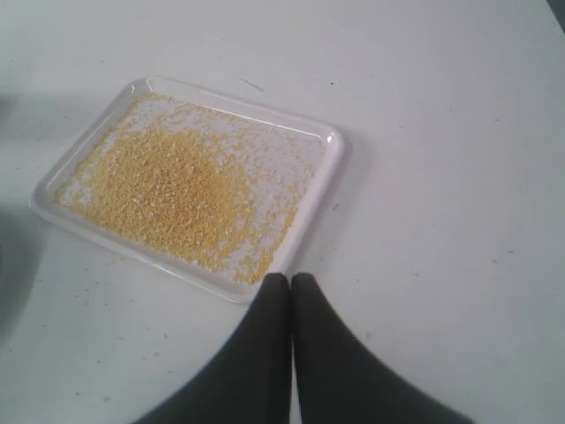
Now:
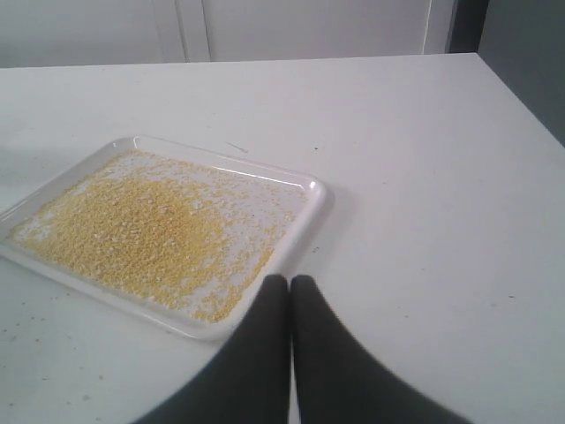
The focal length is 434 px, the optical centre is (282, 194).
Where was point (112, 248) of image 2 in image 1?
[152, 213]
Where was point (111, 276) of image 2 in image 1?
[157, 241]
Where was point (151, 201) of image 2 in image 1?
[178, 159]
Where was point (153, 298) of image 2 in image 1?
[196, 262]
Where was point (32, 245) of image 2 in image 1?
[79, 210]
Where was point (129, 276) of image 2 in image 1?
[172, 241]
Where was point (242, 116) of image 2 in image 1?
[254, 42]
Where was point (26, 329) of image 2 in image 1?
[95, 293]
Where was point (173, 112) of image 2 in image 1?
[182, 40]
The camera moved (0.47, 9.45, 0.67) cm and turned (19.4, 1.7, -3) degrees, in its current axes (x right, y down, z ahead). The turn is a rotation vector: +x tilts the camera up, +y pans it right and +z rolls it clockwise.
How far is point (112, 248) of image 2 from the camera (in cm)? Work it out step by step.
In image 1: (152, 213)
Lens distortion: small
With the camera's turn undone = (152, 213) rotated by (-19.4, -1.7, 3) degrees = (123, 361)
Parallax in y = 361 − 248 = 113 px
Pixels from centre = 361 − 194 = 167 px
Depth = (focal length × move down − pixels from centre × move ahead) ÷ parallax = (434 × 9.45 − 167 × 0.67) ÷ 113 = (4101.3 − 111.89) ÷ 113 = 3989.41 ÷ 113 = 35.3 cm
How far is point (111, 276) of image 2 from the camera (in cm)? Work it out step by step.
In image 1: (157, 241)
Lens distortion: small
With the camera's turn undone = (157, 241) rotated by (-19.4, -1.7, 3) degrees = (123, 395)
Parallax in y = 395 − 276 = 119 px
Pixels from centre = 395 − 194 = 201 px
Depth = (focal length × move down − pixels from centre × move ahead) ÷ parallax = (434 × 9.45 − 201 × 0.67) ÷ 119 = (4101.3 − 134.67) ÷ 119 = 3966.63 ÷ 119 = 33.3 cm
